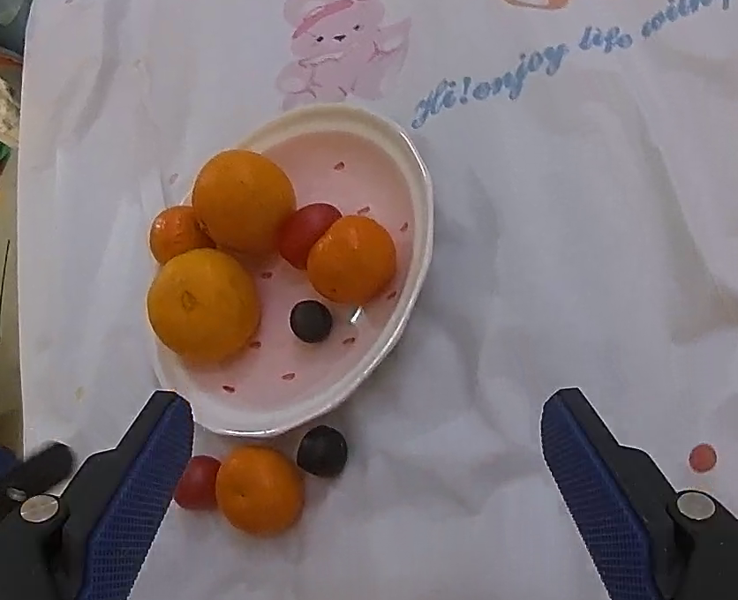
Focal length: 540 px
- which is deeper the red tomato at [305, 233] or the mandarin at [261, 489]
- The red tomato
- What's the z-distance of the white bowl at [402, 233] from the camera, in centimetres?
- 27.7 cm
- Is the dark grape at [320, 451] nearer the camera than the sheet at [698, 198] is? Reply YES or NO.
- NO
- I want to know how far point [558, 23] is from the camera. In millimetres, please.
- 266 mm
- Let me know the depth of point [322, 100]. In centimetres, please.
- 34.5 cm
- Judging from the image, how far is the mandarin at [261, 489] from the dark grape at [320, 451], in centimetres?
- 3.4 cm
